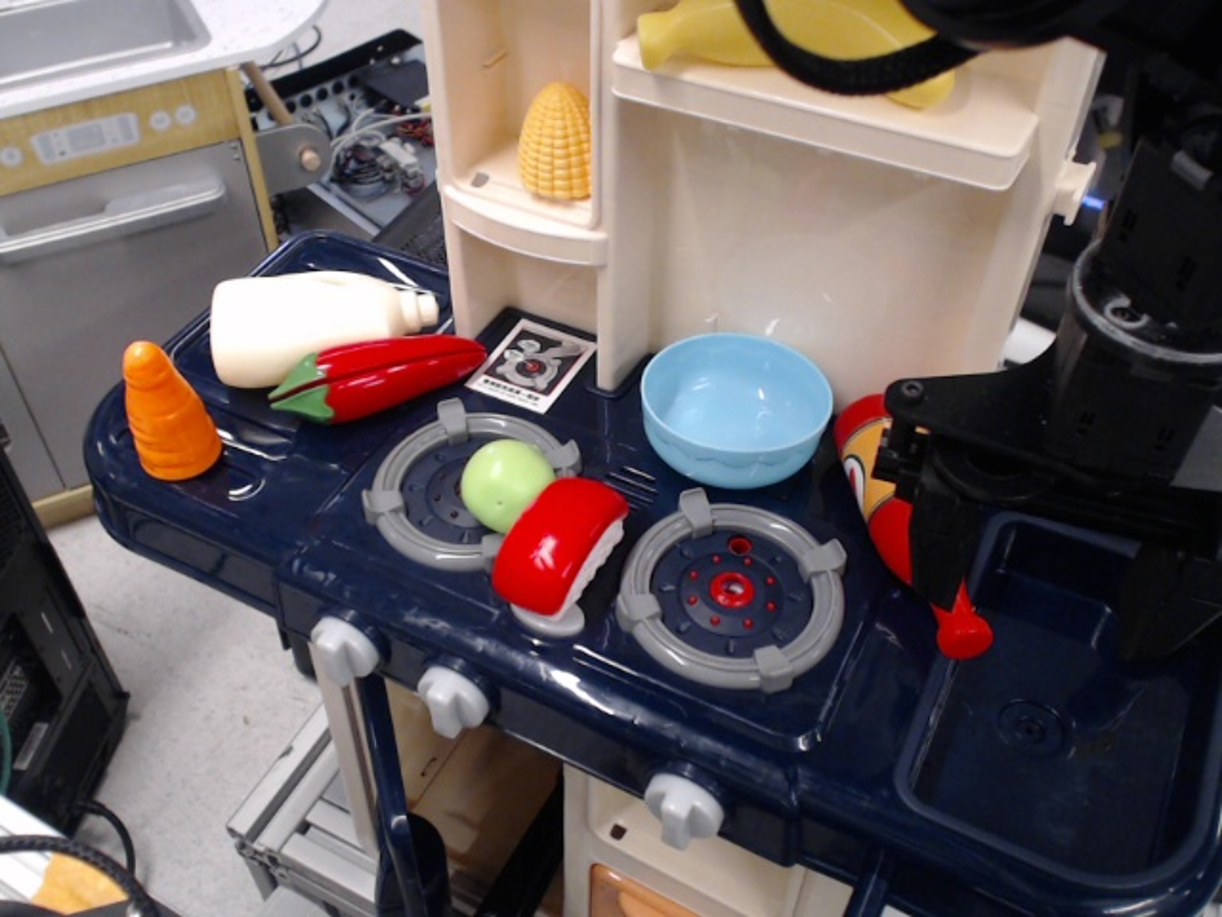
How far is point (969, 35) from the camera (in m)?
0.148
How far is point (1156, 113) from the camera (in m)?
0.223
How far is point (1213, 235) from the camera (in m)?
0.208
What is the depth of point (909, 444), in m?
0.289
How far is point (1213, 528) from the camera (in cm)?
27.4
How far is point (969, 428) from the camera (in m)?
0.272
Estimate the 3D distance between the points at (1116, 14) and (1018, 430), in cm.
13.1
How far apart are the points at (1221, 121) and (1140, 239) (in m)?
0.025
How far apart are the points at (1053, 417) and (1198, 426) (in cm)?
2.9
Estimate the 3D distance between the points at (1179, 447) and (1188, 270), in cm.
5.0
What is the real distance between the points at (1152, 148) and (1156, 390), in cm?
5.3
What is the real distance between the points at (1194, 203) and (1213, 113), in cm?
2.1
